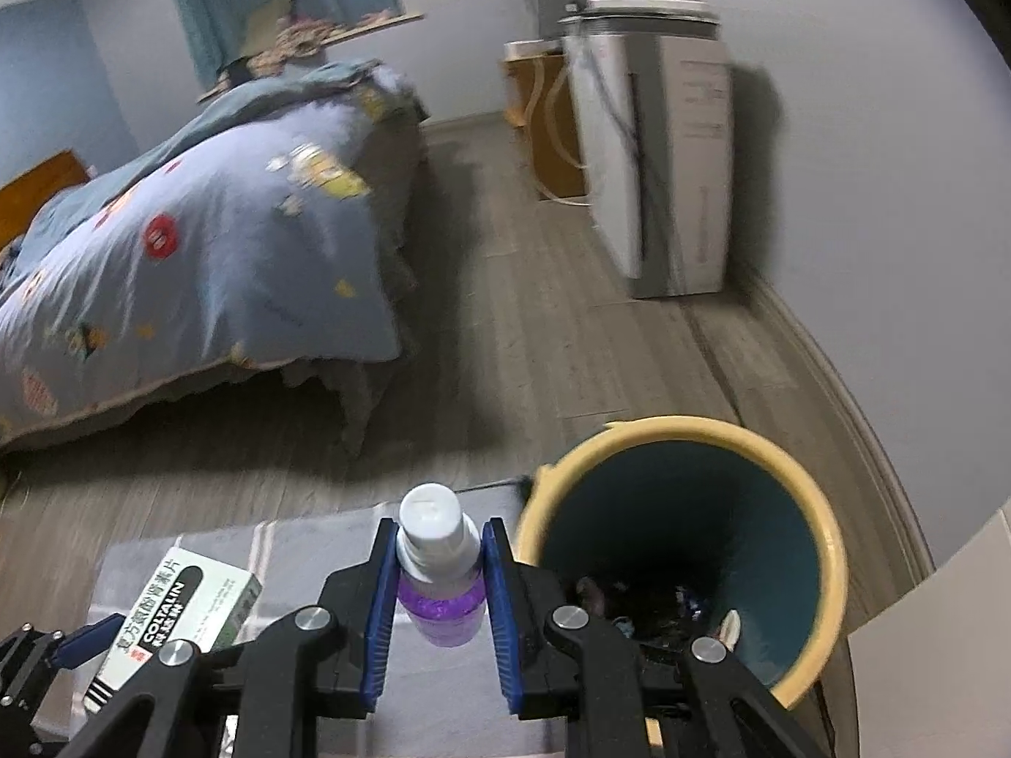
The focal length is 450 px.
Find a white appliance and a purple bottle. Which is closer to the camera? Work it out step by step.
White appliance: pixel (648, 64), depth: about 52.0 cm
Purple bottle: pixel (441, 582), depth: about 10.7 cm
Comparison: 10.7 < 52.0
Closer: purple bottle
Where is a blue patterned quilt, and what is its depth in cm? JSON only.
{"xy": [233, 246], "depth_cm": 56.1}
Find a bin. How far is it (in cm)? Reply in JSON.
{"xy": [660, 500], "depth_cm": 38.9}
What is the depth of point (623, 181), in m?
0.73
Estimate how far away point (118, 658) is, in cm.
18.2
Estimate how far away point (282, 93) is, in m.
0.63
